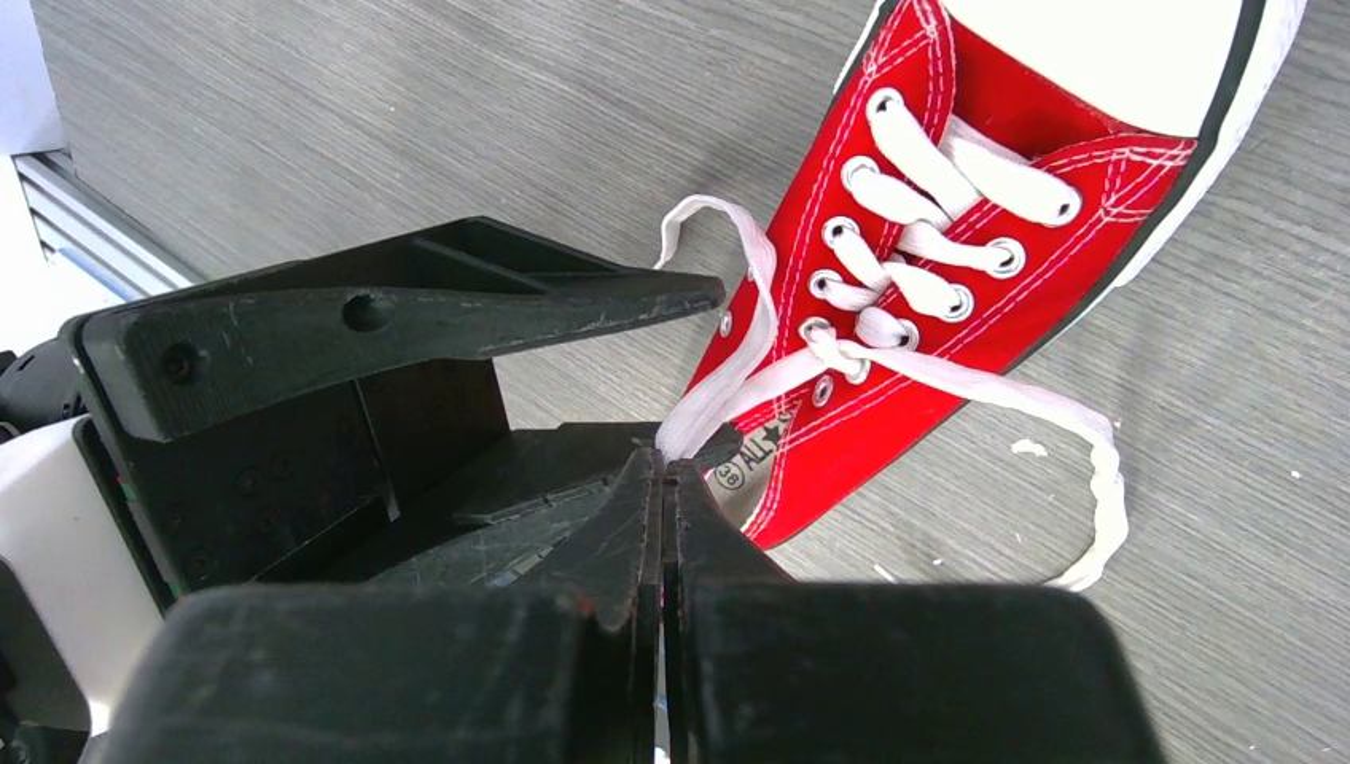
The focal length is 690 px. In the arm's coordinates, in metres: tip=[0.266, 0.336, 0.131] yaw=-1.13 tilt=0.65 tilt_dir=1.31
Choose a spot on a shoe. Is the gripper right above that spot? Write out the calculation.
Shoe: at (1038, 120)
Spot straight below the gripper: (729, 400)
Offset right in the picture ≈ 0.054 m
Offset up in the picture ≈ 0.067 m
Picture right, in the arm's axes = (cos(yaw), sin(yaw)) = (cos(-1.13), sin(-1.13)) = (0.427, -0.904)
Picture up, in the arm's axes = (-sin(yaw), cos(yaw)) = (0.904, 0.427)
Move = offset right × picture right + offset up × picture up = 0.054 × (0.427, -0.904) + 0.067 × (0.904, 0.427) = (0.084, -0.020) m
Goal = tip + move = (0.266, 0.336) + (0.084, -0.020) = (0.350, 0.316) m
Length of the move = √(0.084² + (-0.020)²) = 0.086 m
Lined up (within 0.02 m)? 0.086 ≥ 0.02, so no
